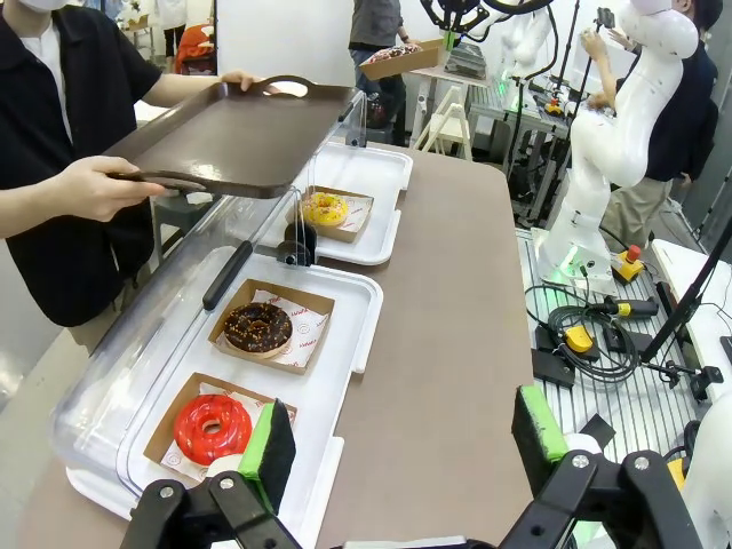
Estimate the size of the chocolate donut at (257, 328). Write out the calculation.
True size ≈ 9.1 cm
Edge pixels: (227, 317), (289, 339)
Size in pixels = √((289 − 227)² + (339 − 317)²) = 66 px
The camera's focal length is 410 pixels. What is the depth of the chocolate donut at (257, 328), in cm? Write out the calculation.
Distance from the camera = focal length × true size / size in pixels = 410 × 9.1 / 66 = 56.5 cm
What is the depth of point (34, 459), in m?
1.098
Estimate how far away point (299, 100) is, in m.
0.683
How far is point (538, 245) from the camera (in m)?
1.076
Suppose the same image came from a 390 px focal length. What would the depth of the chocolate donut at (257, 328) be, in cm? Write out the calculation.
Distance from the camera = focal length × true size / size in pixels = 390 × 9.1 / 66 = 53.8 cm
